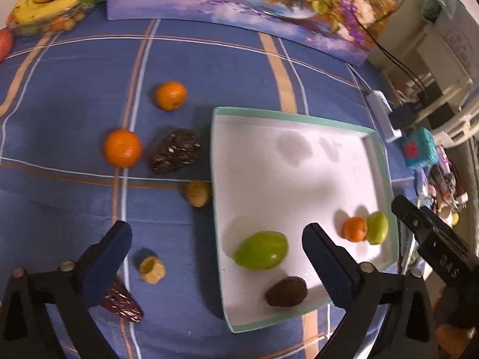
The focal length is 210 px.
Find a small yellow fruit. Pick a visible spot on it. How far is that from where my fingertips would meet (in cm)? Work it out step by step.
Where the fingertips would meet: pixel (214, 215), depth ≈ 13.1 cm
Small yellow fruit: pixel (197, 190), depth ≈ 18.9 cm
Forward = object depth − fingertip depth = 18.9 − 13.1 = 5.8 cm
Right of the fingertips ≈ -1.5 cm
Down from the fingertips ≈ -0.9 cm
Distance = √(forward² + right² + down²) = √(5.8² + (-1.5)² + (-0.9)²) = 6.1 cm
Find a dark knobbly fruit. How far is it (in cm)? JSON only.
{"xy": [290, 291], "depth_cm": 16.4}
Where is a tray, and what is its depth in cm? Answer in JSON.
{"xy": [285, 172], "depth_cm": 23.6}
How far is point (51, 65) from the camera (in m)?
0.217
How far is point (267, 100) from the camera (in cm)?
26.6
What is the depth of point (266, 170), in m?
0.231
